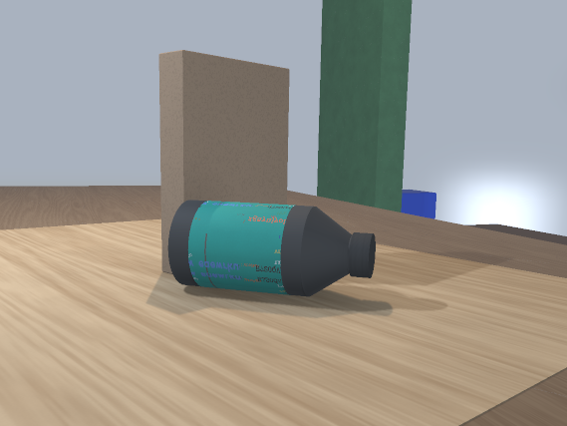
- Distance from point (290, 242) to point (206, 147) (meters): 0.126
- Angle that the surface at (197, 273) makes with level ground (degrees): 57
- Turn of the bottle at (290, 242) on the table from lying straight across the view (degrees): 18
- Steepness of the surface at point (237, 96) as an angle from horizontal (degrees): 90
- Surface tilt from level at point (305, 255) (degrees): 86
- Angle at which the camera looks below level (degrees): 6
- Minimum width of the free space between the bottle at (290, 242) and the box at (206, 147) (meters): 0.005
